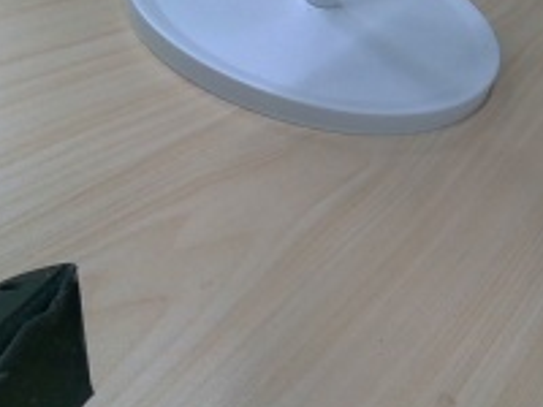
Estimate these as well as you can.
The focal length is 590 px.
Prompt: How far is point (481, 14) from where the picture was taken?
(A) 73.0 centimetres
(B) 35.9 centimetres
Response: B

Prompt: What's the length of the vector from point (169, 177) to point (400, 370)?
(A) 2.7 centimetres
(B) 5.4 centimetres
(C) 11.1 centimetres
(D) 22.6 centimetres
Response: C

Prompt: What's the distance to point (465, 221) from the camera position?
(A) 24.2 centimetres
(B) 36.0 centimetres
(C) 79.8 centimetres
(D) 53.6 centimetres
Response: A

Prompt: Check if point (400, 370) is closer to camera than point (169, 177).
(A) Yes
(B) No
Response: A

